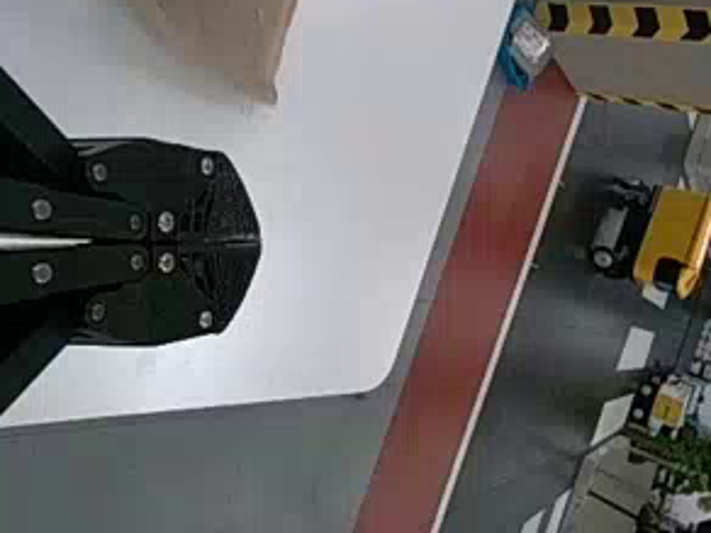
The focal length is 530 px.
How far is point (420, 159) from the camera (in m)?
0.595
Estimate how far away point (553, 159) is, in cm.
306.5
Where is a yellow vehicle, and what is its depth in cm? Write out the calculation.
Pixel: (658, 220)
Endpoints: (640, 280), (668, 189)
Span in the image = sqrt((668 - 640)**2 + (280 - 189)**2) = 95 px
Physical span ~ 69.5 cm
Depth = focal length * physical span / span in the image = 530 * 69.5 / 95 = 387.7 cm
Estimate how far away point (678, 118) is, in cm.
532.1
